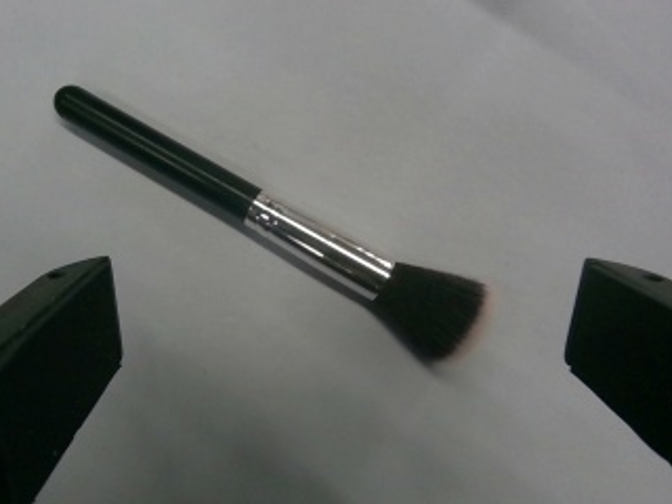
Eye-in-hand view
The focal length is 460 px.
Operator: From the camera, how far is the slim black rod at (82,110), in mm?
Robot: 143 mm from the camera.
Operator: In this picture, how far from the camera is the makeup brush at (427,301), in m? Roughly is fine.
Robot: Roughly 0.13 m from the viewpoint.
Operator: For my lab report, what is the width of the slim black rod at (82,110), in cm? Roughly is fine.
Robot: Somewhere near 1 cm.
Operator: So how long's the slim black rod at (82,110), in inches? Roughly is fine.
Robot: Approximately 3 in.
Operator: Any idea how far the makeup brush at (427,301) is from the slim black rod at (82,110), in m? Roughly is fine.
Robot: Straight line: 0.12 m.
